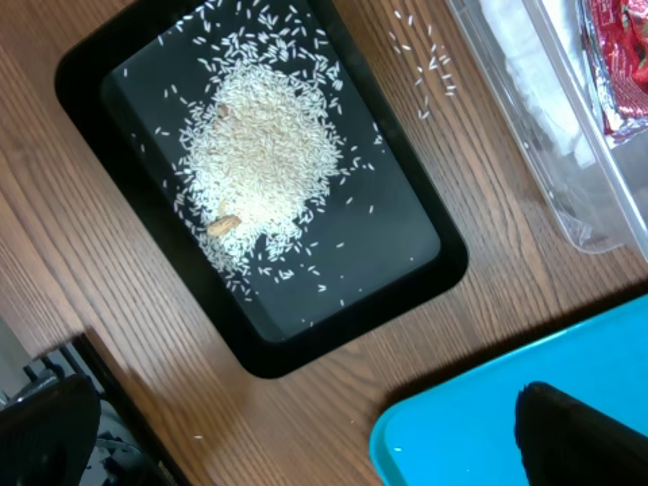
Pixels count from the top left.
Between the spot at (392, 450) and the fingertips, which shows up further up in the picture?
The fingertips.

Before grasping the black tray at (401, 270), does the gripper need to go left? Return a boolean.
False

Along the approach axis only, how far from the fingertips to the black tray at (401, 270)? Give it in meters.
0.233 meters forward.

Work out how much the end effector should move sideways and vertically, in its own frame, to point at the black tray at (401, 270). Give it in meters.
0.073 meters right, 0.099 meters down.

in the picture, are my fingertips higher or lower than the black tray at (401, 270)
Lower.

